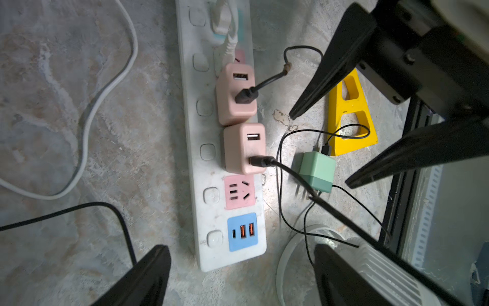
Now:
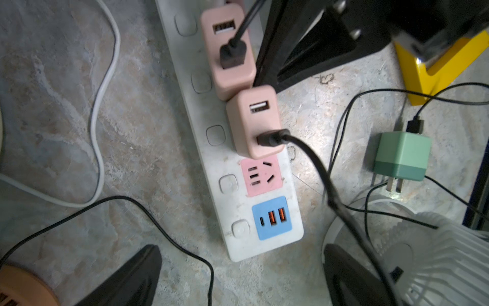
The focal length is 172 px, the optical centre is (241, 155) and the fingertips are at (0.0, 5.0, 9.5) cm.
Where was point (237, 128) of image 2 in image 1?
[231, 149]
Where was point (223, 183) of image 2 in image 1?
[207, 194]
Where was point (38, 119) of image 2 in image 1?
[24, 100]
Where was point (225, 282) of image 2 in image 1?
[185, 299]
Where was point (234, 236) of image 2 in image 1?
[208, 245]
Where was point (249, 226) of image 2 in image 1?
[222, 237]
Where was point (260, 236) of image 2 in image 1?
[230, 248]
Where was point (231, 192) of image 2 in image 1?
[212, 203]
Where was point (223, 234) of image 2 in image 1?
[198, 243]
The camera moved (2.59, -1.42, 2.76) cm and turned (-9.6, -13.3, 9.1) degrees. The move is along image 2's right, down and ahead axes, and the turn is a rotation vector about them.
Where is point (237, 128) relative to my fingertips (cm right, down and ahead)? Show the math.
Match in image 1: (231, 149)
Lens distortion: small
Corrected for the turn = (231, 149) rotated by (9.6, 13.3, -9.1) degrees = (268, 118)
Shift in x = 268 - 237 = 31 px
Pixels from centre = 268 - 241 = 27 px
Depth = (focal length × move right - pixels from centre × move ahead) / shift = (172 × 2.59 - 27 × 2.76) / 31 = (445.48 - 74.52) / 31 = 370.96 / 31 = 12.0 cm
Right of the camera ≈ -0.3 cm
Down from the camera ≈ -1.7 cm
Offset = (right, down, depth) - fingertips = (-0.3, -1.7, 12.0) - (0.0, 5.0, 9.5) = (-0.3, -6.7, 2.5) cm
Would closing now pinch that exact spot? no
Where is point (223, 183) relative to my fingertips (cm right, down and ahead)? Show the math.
Match in image 1: (207, 194)
Lens distortion: small
Corrected for the turn = (207, 194) rotated by (9.6, 13.3, -9.1) degrees = (252, 166)
Shift in x = 252 - 223 = 29 px
Pixels from centre = 252 - 241 = 11 px
Depth = (focal length × move right - pixels from centre × move ahead) / shift = (172 × 2.59 - 11 × 2.76) / 29 = (445.48 - 30.36) / 29 = 415.12 / 29 = 14.3 cm
Right of the camera = (x - centre x) × depth / focal length = (223 - 241) × 14.3 / 172 = -1.5 cm
Down from the camera = (y - centre y) × depth / focal length = (183 - 155) × 14.3 / 172 = 2.3 cm
Offset = (right, down, depth) - fingertips = (-1.5, 2.3, 14.3) - (0.0, 5.0, 9.5) = (-1.5, -2.7, 4.8) cm
Would closing now pinch that exact spot? no
